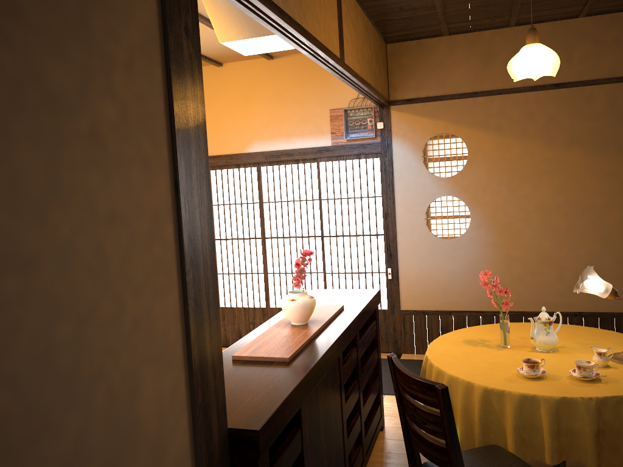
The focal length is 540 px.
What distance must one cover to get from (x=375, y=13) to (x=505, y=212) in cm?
215

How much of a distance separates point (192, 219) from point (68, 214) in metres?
0.47

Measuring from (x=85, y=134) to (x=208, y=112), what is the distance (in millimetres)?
4772

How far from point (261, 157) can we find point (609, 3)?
339 cm

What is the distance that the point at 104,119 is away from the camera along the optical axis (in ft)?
3.99

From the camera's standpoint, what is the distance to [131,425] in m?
1.26

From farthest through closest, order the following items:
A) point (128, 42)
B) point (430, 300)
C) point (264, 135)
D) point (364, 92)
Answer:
point (264, 135), point (430, 300), point (364, 92), point (128, 42)

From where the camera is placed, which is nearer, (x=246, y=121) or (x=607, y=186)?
(x=607, y=186)

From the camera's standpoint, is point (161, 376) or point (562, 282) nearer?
point (161, 376)

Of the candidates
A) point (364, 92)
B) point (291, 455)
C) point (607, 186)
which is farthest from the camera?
point (607, 186)

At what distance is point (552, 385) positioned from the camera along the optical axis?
8.47ft

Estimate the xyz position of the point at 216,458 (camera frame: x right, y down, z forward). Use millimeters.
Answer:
(-284, 722, 1621)

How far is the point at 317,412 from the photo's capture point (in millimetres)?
2316

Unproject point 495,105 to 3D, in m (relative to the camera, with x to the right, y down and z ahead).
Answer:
(1.68, -1.03, 4.94)

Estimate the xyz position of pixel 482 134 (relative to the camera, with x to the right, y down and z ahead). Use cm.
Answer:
(158, -78, 499)

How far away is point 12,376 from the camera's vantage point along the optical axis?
950 millimetres

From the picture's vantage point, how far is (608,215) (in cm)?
473

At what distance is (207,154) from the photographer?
1.64m

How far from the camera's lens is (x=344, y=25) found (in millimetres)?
3519

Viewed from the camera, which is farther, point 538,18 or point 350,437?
point 538,18

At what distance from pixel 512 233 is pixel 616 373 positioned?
240cm

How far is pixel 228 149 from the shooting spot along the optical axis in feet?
18.9

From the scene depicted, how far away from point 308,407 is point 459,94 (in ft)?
12.1
